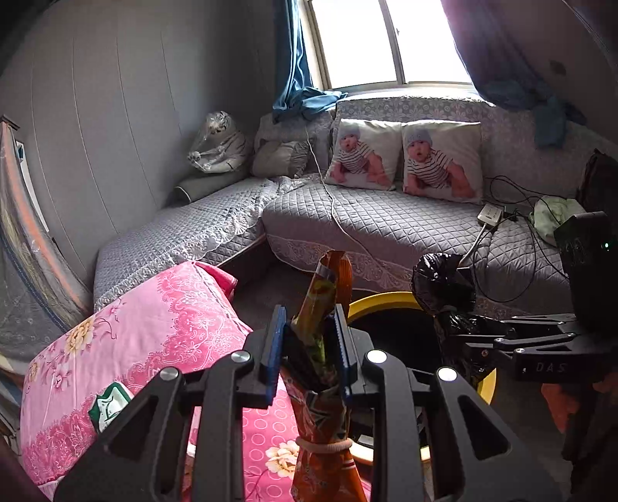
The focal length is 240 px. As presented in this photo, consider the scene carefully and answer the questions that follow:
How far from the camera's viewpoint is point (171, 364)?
281 mm

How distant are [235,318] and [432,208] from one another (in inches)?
31.12

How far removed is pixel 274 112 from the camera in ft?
4.858

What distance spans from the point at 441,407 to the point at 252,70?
2557 millimetres

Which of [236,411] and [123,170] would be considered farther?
[123,170]

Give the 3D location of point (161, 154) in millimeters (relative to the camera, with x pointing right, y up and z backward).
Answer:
(-1157, 756, -1493)

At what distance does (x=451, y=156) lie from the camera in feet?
2.681

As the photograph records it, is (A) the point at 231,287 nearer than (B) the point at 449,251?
No

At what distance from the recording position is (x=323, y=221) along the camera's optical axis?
881 millimetres

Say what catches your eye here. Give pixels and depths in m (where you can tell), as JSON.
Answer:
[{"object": "pink bedding", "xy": [154, 320], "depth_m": 0.364}, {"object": "orange snack packet", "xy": [324, 309]}]

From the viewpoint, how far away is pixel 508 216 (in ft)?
2.205

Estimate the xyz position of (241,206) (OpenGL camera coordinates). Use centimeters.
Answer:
(-34.9, 22.8, -117.7)

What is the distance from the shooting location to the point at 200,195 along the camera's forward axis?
1541mm

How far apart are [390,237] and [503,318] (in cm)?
44.8

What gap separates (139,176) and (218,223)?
1.033 metres

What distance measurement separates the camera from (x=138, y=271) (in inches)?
31.37

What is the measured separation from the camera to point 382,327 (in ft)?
1.246

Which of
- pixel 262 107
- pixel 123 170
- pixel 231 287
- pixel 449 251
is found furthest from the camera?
pixel 262 107
